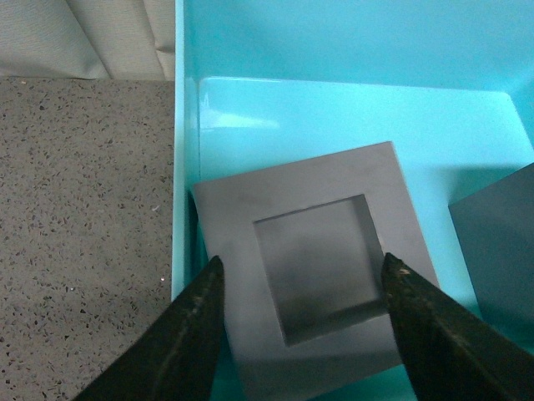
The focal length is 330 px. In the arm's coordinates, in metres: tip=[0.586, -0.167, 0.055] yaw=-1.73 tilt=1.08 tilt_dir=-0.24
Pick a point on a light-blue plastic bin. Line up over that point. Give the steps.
Light-blue plastic bin: pixel (335, 50)
Where the gripper would land: (278, 296)
Gap right in the image ~ 0.049 m
Gap up in the image ~ 0.195 m
Image right, in the arm's axes = (cos(yaw), sin(yaw)) = (cos(-1.73), sin(-1.73)) = (-0.159, -0.987)
Image up, in the arm's axes = (-sin(yaw), cos(yaw)) = (0.987, -0.159)
Move = gap right * image right + gap up * image up = 0.049 * (-0.159, -0.987) + 0.195 * (0.987, -0.159) = (0.185, -0.079) m
New position = tip + move = (0.586, -0.167) + (0.185, -0.079) = (0.771, -0.246) m
Distance to move = sqrt(0.185**2 + (-0.079)**2) = 0.201 m
Lined up already (within 0.02 m)? 0.201 >= 0.02, so no
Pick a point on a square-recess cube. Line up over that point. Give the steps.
Square-recess cube: pixel (335, 180)
Where the gripper would land: (278, 296)
Gap right in the image ~ 0.026 m
Gap up in the image ~ 0.055 m
Image right, in the arm's axes = (cos(yaw), sin(yaw)) = (cos(-1.73), sin(-1.73)) = (-0.159, -0.987)
Image up, in the arm's axes = (-sin(yaw), cos(yaw)) = (0.987, -0.159)
Move = gap right * image right + gap up * image up = 0.026 * (-0.159, -0.987) + 0.055 * (0.987, -0.159) = (0.050, -0.034) m
New position = tip + move = (0.586, -0.167) + (0.050, -0.034) = (0.636, -0.201) m
Distance to move = sqrt(0.050**2 + (-0.034)**2) = 0.060 m
Lined up already (within 0.02 m)? 0.060 >= 0.02, so no
